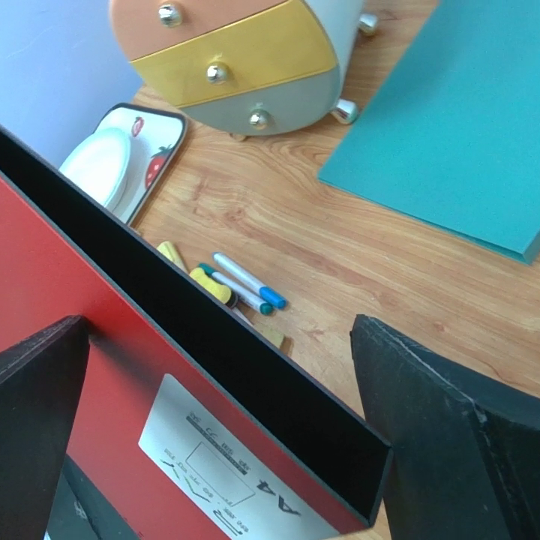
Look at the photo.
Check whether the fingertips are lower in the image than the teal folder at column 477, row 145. Yes.
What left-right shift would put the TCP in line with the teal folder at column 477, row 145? Should be 22.6 centimeters to the right.
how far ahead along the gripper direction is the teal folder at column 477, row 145 27.0 centimeters from the fingertips.
